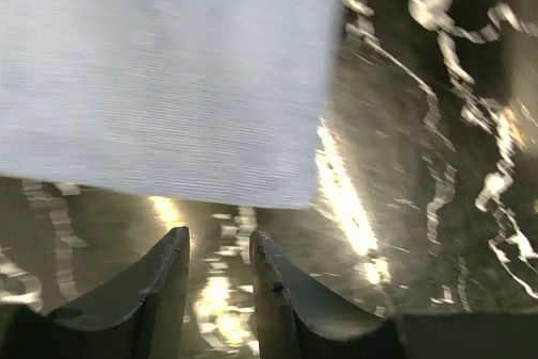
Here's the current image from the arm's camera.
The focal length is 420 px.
The distance from the gripper fingertips to the towel located at 124,63 is what?
[A] 10.6 centimeters
[B] 20.7 centimeters
Answer:
A
